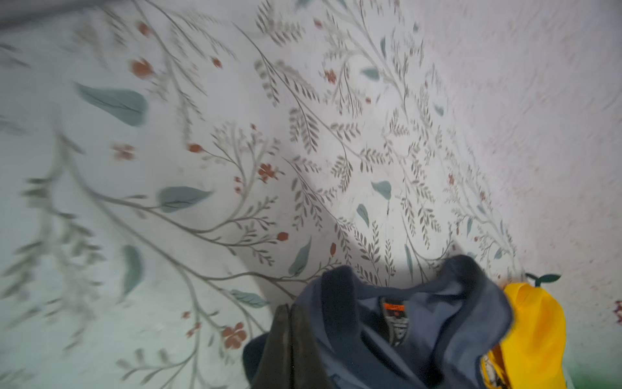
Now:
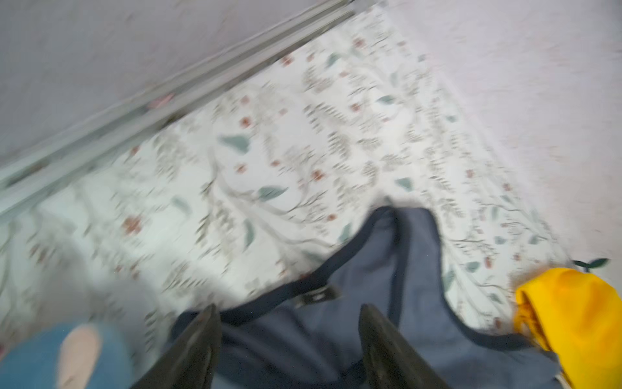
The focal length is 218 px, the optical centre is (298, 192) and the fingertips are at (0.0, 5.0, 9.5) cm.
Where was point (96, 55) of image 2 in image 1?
out of view
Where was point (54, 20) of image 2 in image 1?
out of view
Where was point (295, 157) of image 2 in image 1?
[233, 140]
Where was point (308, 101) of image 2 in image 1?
[262, 53]
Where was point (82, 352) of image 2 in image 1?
out of view
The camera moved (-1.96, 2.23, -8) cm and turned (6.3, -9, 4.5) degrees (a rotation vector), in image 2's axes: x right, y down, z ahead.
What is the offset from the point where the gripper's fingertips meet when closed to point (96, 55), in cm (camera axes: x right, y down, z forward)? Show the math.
Same point in image 1: out of view, so can't triangulate
Estimated depth ≈ 18.2 cm
Right of the camera ≈ -16.8 cm
Down from the camera ≈ -10.8 cm
Offset = (right, down, depth) - fingertips = (-16.8, -10.8, 18.2) - (0.0, 5.0, 9.5) = (-16.8, -15.8, 8.7) cm
Between the fingers? no
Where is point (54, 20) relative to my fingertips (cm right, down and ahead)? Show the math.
Same point in image 1: out of view, so can't triangulate
Estimated depth ≈ 15.2 cm
Right of the camera ≈ -17.1 cm
Down from the camera ≈ -11.4 cm
Offset = (right, down, depth) - fingertips = (-17.1, -11.4, 15.2) - (0.0, 5.0, 9.5) = (-17.1, -16.4, 5.7) cm
Between the fingers? no
